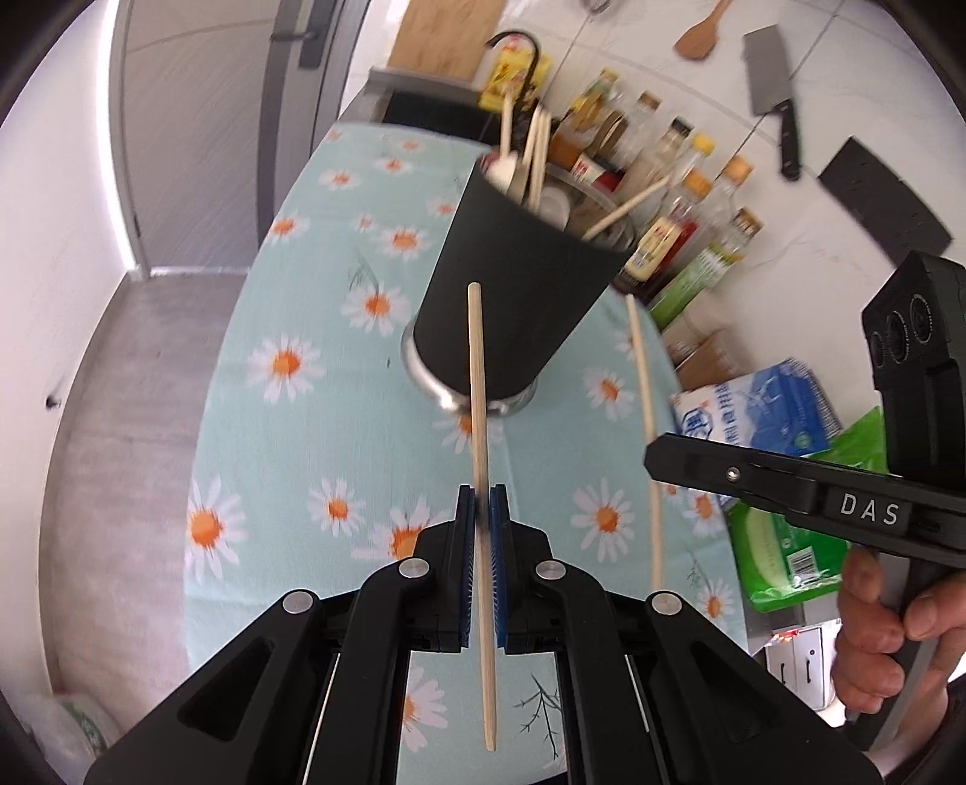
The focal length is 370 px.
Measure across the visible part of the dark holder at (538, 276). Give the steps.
Real span ≈ 9.6 cm
Opposite edges: (437, 262), (576, 325)
Span in the image = √((576 − 437)² + (325 − 262)²) = 153 px
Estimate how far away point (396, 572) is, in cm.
7.7
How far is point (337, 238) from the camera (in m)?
0.34
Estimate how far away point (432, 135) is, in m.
0.57
